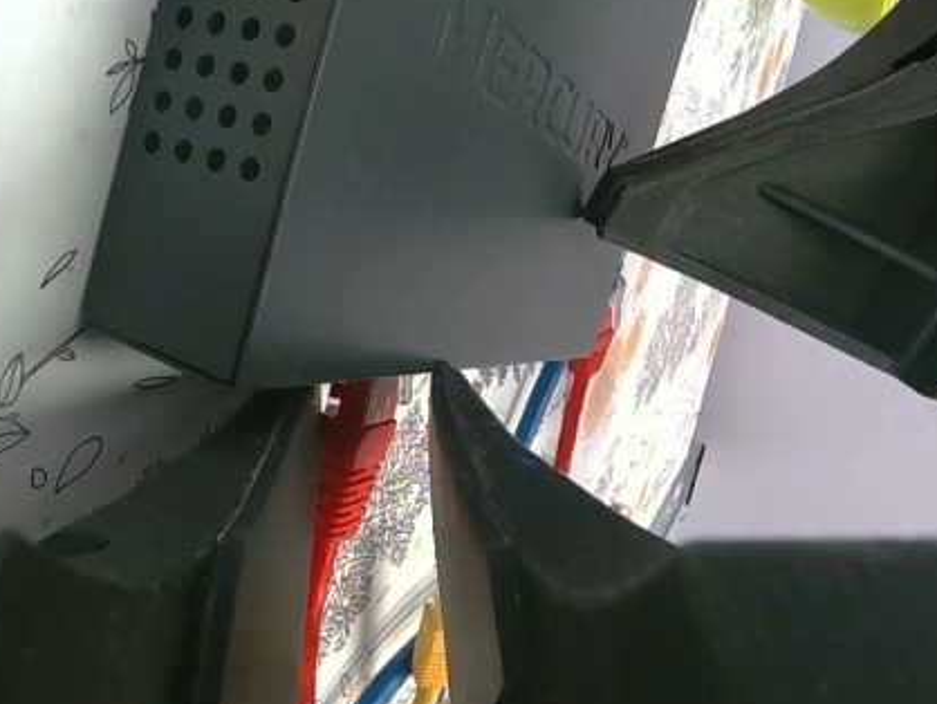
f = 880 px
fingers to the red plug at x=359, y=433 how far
1.2 centimetres
